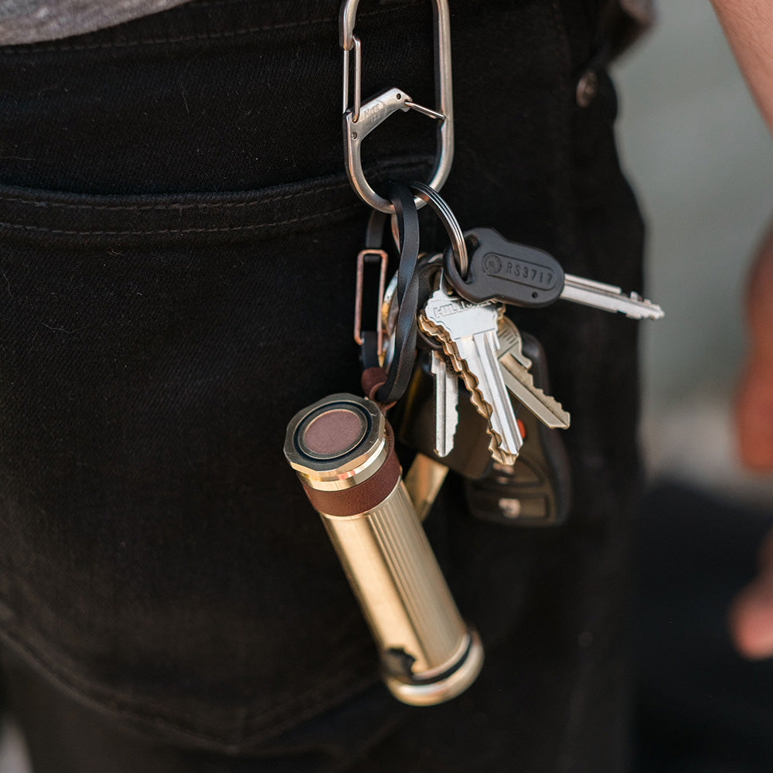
Taking depth into account, what's the distance between the key with serrated edge seen at column 533, row 279 and the silver key seen at column 475, row 362? (in centimetres)
=> roughly 3.1cm
What's the depth to the key with serrated edge seen at column 533, row 279? (in centimetres)
=> roughly 32.8cm
Give the depth of the brass flashlight seen at column 384, row 547 relative to the camera. (in centimetres)
=> roughly 33.0cm
is the brown leather band on flashlight seen at column 360, row 491 further away than 20cm from cam
True or false?
=> true
Distance between the brass flashlight seen at column 384, row 547 and the key blade seen at column 493, row 389 please
(in centimetres)
=> roughly 5.6cm
What is the direct line distance between the brown rubber button seen at column 334, row 432 and the point at column 550, row 18? (in centimetres)
=> roughly 13.8cm
